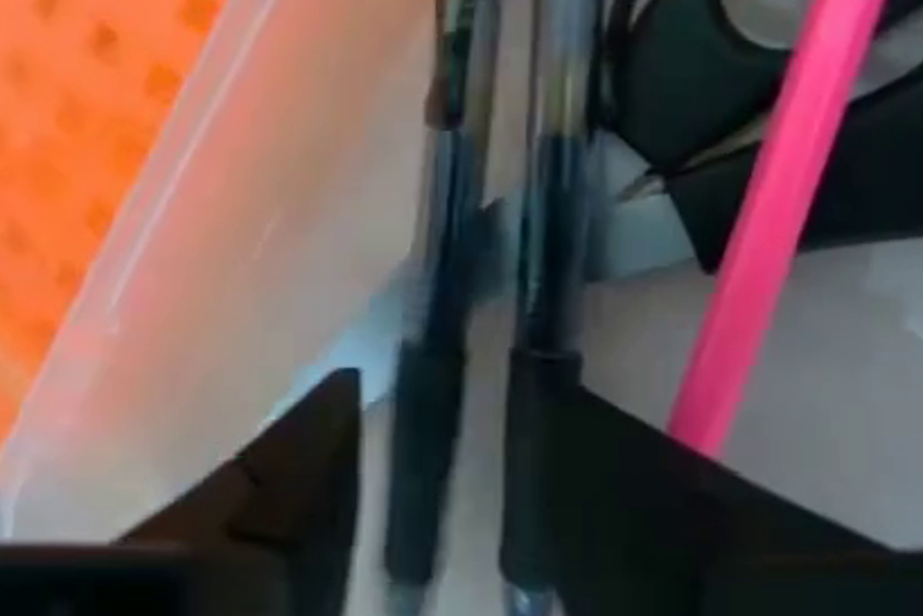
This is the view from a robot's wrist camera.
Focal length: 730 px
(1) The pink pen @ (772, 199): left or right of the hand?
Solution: right
